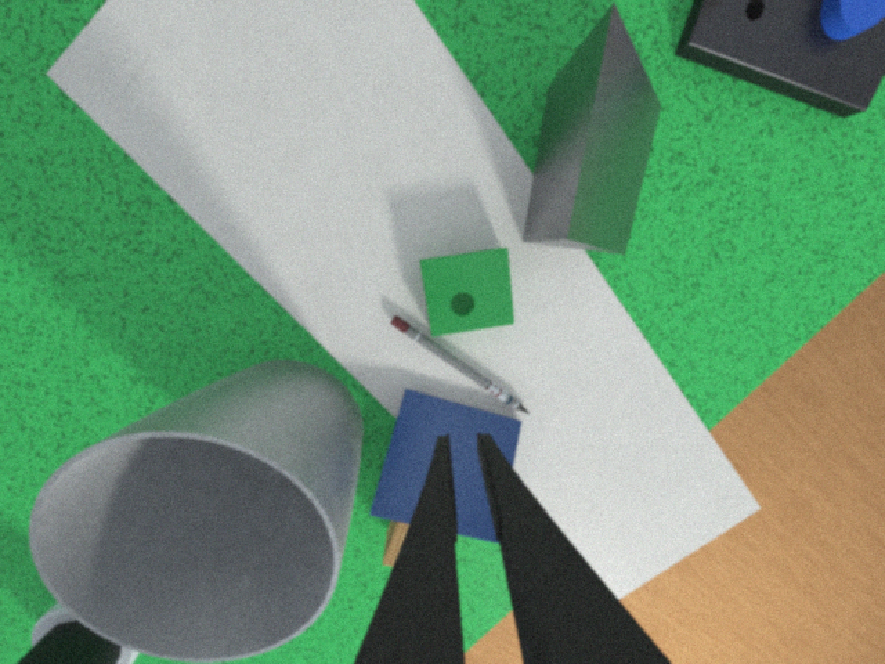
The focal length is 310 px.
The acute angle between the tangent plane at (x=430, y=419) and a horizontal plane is 27 degrees.
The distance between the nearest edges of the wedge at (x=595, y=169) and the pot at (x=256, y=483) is 17.5cm.
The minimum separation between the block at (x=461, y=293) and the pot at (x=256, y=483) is 8.3cm.
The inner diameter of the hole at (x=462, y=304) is 1.7cm.
